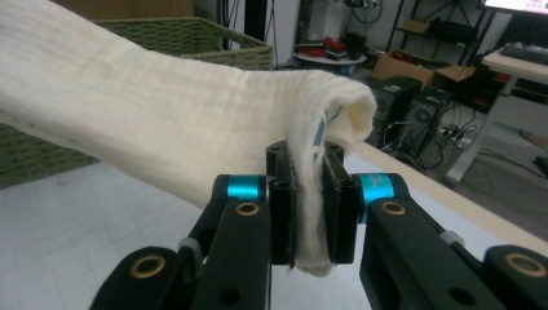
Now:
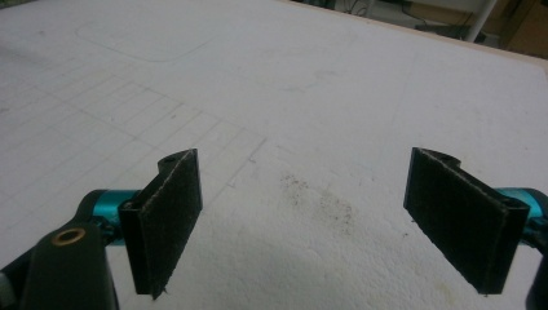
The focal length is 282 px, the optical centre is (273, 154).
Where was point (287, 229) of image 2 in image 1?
out of view
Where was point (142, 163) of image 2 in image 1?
out of view
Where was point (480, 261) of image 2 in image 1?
on the gripper
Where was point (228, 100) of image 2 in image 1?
out of view
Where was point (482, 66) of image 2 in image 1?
out of view
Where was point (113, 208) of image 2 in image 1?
on the gripper
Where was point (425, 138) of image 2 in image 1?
out of view
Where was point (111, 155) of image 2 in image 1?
out of view
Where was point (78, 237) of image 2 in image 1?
on the gripper
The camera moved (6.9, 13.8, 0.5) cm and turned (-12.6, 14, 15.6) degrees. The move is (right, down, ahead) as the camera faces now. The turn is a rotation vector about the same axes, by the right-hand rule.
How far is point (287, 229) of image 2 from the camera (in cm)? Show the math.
In image 1: out of view, so can't triangulate
Estimated depth ≈ 15.1 cm
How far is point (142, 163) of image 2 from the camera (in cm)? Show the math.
In image 1: out of view, so can't triangulate
Estimated depth ≈ 17.9 cm
